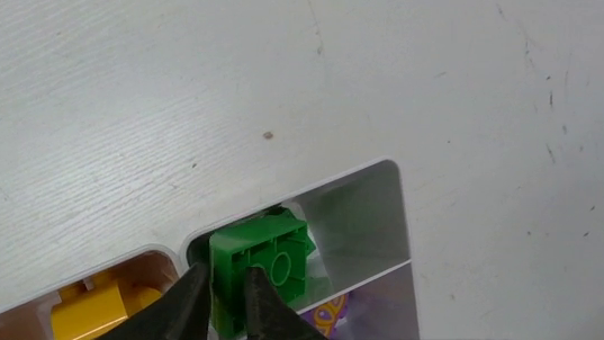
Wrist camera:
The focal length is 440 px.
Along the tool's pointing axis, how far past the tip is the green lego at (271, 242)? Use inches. Around 0.7 inches.
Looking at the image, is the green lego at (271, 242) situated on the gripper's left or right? Right.
